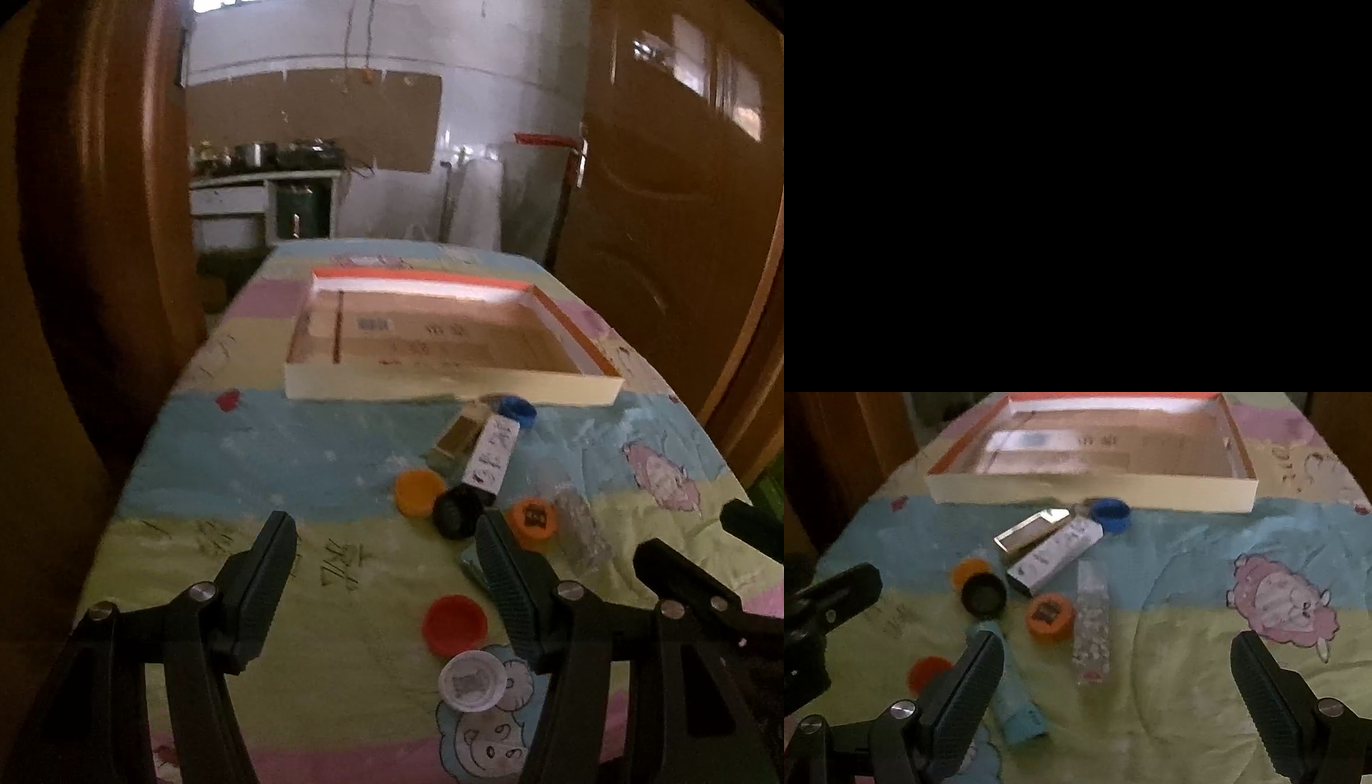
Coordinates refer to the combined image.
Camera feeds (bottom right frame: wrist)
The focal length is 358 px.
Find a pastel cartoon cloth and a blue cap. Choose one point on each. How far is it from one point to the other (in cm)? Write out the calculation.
Pastel cartoon cloth: at (1271, 595), depth ≈ 22.2 cm
Blue cap: at (1111, 514), depth ≈ 27.7 cm
Difference in the image plane ≈ 12.3 cm
Depth difference = 27.7 - 22.2 = 5.5 cm
Straight-line distance = √(difference in the image plane² + depth difference²) = √(12.3² + 5.5²) = 13.5 cm
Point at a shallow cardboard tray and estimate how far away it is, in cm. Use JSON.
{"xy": [1092, 489], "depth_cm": 29.0}
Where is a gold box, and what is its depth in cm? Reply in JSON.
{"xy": [1031, 535], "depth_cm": 25.7}
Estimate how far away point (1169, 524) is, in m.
0.279
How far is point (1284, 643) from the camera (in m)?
0.194
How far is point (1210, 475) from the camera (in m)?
0.334
